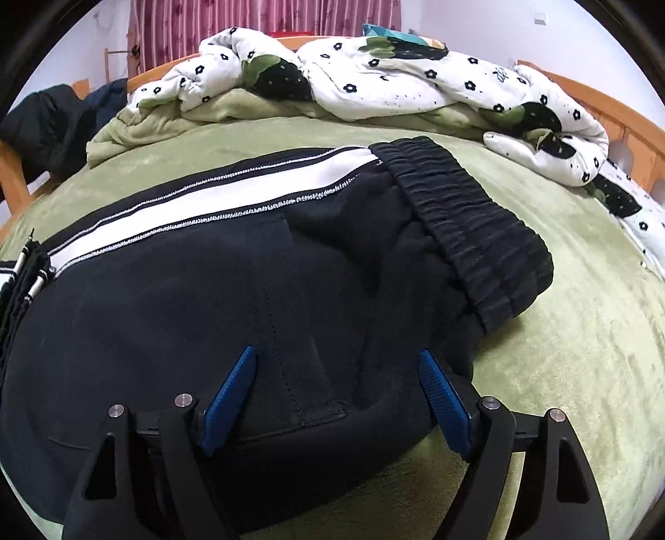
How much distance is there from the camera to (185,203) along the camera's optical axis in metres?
0.175

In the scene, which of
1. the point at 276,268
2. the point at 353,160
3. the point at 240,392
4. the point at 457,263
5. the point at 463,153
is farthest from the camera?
the point at 463,153

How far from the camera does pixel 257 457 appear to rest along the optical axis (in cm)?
7.7

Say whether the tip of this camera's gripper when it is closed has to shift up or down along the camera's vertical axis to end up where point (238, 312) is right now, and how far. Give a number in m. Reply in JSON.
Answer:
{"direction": "up", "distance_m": 0.022}

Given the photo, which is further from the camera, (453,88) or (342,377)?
(453,88)

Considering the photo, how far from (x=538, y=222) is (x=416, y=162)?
190 millimetres

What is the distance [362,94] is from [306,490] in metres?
0.558

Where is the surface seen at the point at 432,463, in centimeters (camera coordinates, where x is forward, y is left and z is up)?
(8.2, -4.0, -7.5)

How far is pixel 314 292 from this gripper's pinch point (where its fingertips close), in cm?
3.4

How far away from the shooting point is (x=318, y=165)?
18.3 cm

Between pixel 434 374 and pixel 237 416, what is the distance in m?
0.076

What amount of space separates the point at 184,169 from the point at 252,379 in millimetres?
326

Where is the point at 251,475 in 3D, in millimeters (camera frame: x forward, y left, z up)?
(71, 32, -71)

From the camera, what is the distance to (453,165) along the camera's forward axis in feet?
0.480

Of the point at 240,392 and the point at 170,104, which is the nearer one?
the point at 240,392

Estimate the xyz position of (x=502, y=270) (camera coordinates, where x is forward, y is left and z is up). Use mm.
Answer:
(101, -76, 6)

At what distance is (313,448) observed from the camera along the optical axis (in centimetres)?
8.2

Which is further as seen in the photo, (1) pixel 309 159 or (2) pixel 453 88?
(2) pixel 453 88

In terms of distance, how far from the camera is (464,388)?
77mm

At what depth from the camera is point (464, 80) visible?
36.7 centimetres

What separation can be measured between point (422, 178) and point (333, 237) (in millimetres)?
67

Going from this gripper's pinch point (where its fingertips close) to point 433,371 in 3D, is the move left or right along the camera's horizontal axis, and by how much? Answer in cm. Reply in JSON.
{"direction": "right", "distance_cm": 3.6}

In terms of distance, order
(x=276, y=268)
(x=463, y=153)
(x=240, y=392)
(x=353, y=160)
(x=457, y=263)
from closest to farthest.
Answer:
(x=240, y=392), (x=457, y=263), (x=276, y=268), (x=353, y=160), (x=463, y=153)

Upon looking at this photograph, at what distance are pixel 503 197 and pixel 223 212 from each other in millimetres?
303

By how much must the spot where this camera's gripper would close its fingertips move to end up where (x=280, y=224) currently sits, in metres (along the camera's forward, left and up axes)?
(0.031, 0.038, 0.075)

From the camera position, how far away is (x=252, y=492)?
67mm

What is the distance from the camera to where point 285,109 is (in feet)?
1.571
